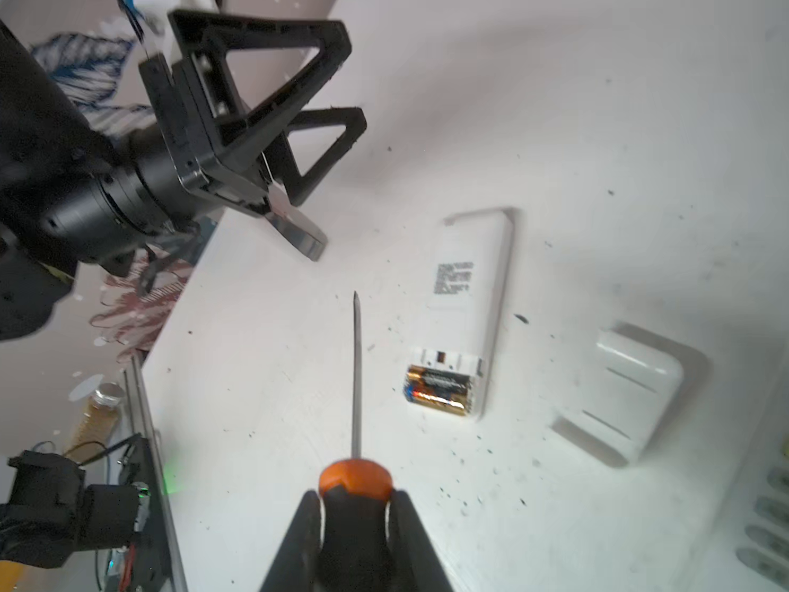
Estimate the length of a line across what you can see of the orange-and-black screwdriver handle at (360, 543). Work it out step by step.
Actual size ≈ 1.3 cm
Edges: (323, 542), (387, 545)
Size in pixels = √((387 − 323)² + (545 − 542)²) = 64 px
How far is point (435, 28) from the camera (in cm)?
37.0
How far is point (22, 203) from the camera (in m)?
0.203
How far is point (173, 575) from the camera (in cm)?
36.5
